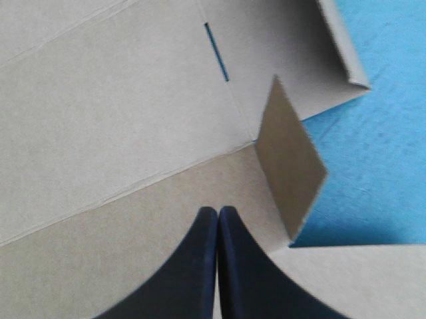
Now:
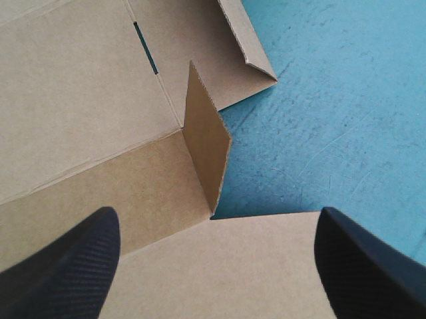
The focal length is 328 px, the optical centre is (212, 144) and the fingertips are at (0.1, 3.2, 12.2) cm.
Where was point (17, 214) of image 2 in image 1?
[89, 227]
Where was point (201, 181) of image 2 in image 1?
[277, 204]
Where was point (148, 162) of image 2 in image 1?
[217, 178]
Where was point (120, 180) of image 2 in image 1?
[189, 196]
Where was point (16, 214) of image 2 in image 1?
[88, 227]
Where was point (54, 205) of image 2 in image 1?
[124, 219]
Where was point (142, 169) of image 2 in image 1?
[211, 186]
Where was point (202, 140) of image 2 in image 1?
[283, 162]
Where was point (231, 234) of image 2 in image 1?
[312, 264]
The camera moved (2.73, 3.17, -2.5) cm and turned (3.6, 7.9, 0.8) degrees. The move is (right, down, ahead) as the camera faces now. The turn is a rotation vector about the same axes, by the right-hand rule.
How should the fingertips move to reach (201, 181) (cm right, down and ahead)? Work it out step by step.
In image 1: (277, 204)
Lens distortion: small
With the camera's turn undone = (277, 204) rotated by (-3.6, -7.9, -0.8) degrees = (232, 224)
Shift in y = 224 - 181 = 43 px
Pixels from centre = 224 - 144 = 80 px
Depth = (focal length * move down - pixels from centre * move ahead) / shift = (328 * 3.17 - 80 * (-2.5)) / 43 = (1039.76 - (-200)) / 43 = 1239.76 / 43 = 28.8 cm
Right of the camera = (x - centre x) * depth / focal length = (201 - 212) * 28.8 / 328 = -1.0 cm
Down from the camera = (y - centre y) * depth / focal length = (181 - 144) * 28.8 / 328 = 3.2 cm
Offset = (right, down, depth) - fingertips = (-1.0, 3.2, 28.8) - (0.1, 3.2, 12.2) = (-1.1, 0.0, 16.6) cm
Between the fingers? no
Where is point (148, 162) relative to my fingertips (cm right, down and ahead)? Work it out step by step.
In image 1: (217, 178)
Lens distortion: small
With the camera's turn undone = (217, 178) rotated by (-3.6, -7.9, -0.8) degrees = (172, 200)
Shift in y = 200 - 162 = 38 px
Pixels from centre = 200 - 144 = 56 px
Depth = (focal length * move down - pixels from centre * move ahead) / shift = (328 * 3.17 - 56 * (-2.5)) / 38 = (1039.76 - (-140)) / 38 = 1179.76 / 38 = 31.0 cm
Right of the camera = (x - centre x) * depth / focal length = (148 - 212) * 31.0 / 328 = -6.0 cm
Down from the camera = (y - centre y) * depth / focal length = (162 - 144) * 31.0 / 328 = 1.7 cm
Offset = (right, down, depth) - fingertips = (-6.0, 1.7, 31.0) - (0.1, 3.2, 12.2) = (-6.1, -1.5, 18.8) cm
Between the fingers? no
